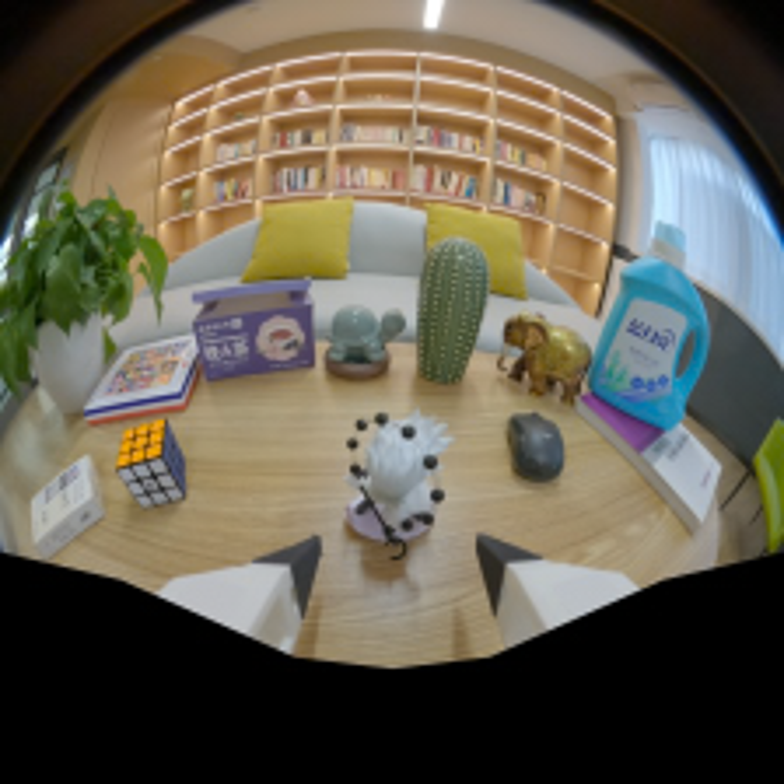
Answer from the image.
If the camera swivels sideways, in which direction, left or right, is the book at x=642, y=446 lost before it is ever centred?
left
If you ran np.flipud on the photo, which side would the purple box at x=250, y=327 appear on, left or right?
left
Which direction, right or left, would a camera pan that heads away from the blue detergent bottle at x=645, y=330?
left
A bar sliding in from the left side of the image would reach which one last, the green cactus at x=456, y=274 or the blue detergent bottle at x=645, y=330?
the blue detergent bottle
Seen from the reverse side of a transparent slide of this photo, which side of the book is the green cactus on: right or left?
right
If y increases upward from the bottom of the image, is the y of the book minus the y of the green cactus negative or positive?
negative
